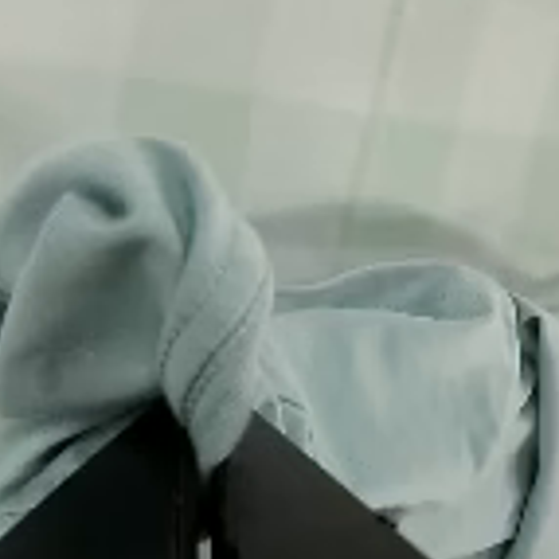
**Question:** Compare the spot at pixel (424, 87) with the spot at pixel (236, 33): which one is closer to the camera?
**Answer:** spot at pixel (236, 33)

**Question:** Is the camera more than 38 cm away from the spot at pixel (455, 41)?
**Answer:** No.

**Question:** Give me the range from the camera to the spot at pixel (357, 244). Use cm. Digits only.
**Answer:** 27.9

**Question:** Estimate depth: the spot at pixel (291, 150). Use cm. Digits only.
**Answer:** 25.2

